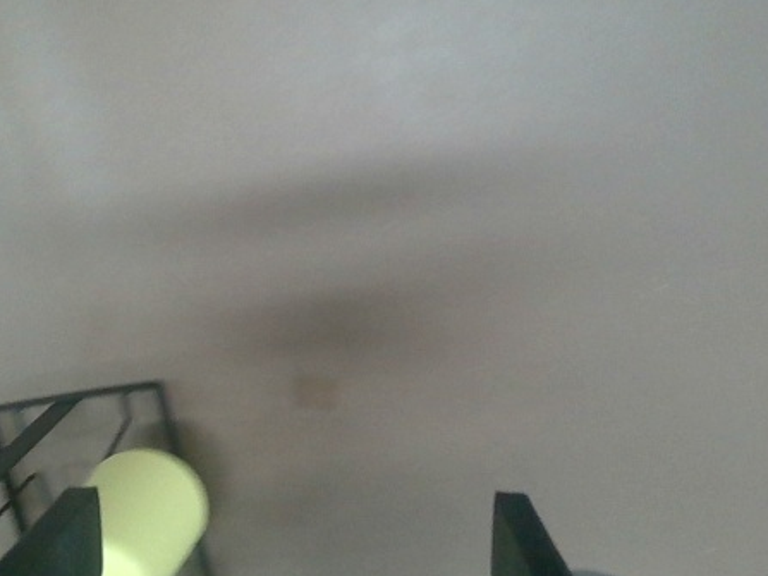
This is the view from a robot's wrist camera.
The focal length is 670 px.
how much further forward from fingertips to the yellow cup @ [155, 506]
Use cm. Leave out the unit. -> 19.3
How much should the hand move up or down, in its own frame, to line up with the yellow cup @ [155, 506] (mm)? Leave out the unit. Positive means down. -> 97
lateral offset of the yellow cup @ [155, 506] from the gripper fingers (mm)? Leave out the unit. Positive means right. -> -94
